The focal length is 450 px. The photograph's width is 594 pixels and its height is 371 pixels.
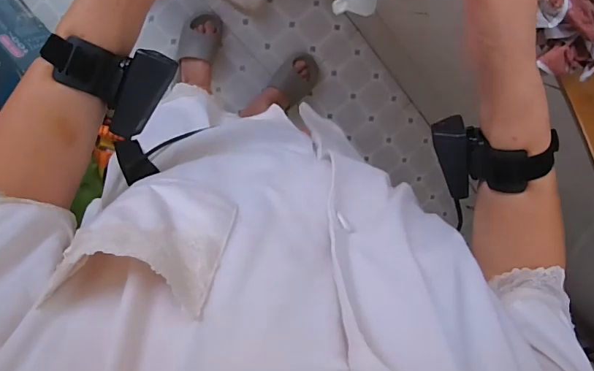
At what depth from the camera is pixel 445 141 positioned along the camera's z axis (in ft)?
1.193

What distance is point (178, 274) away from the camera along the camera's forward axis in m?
0.194

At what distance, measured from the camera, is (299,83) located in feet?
4.336

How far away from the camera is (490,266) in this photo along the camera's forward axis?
1.211 ft

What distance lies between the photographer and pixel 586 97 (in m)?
0.504

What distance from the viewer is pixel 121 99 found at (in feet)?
1.049

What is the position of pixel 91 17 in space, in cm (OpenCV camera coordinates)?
(-15.0, -12.1, 28.6)

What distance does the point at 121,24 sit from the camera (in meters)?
0.305

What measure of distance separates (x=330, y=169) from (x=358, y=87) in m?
1.115

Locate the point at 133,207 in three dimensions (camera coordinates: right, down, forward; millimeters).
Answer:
(-84, 12, 223)

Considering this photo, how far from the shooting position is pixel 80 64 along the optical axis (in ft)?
0.941

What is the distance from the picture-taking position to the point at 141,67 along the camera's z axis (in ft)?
1.043

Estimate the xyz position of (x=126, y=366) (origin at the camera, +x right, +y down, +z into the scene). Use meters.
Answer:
(-0.066, 0.075, 0.161)
